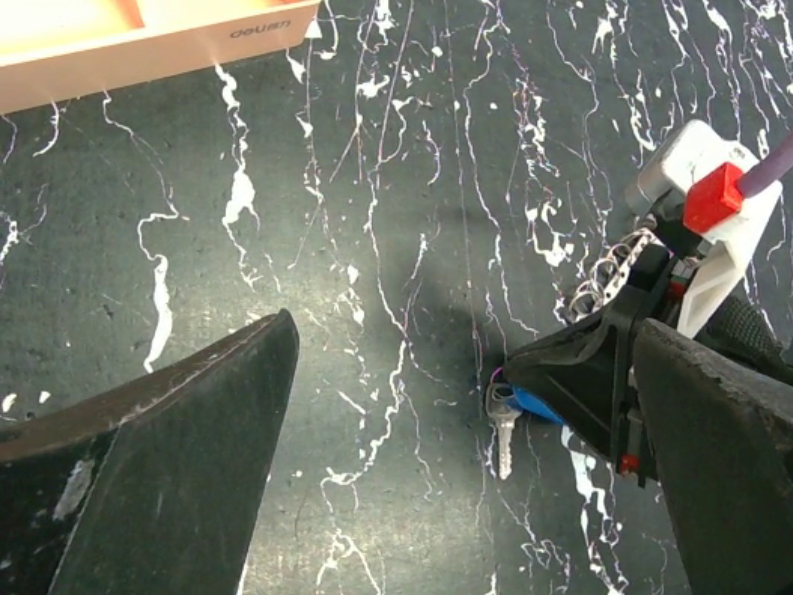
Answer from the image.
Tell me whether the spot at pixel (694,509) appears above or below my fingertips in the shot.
below

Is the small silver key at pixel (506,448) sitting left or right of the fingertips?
right

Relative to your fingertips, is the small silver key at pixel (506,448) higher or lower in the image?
lower

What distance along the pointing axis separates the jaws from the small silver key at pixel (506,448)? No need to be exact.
50 millimeters

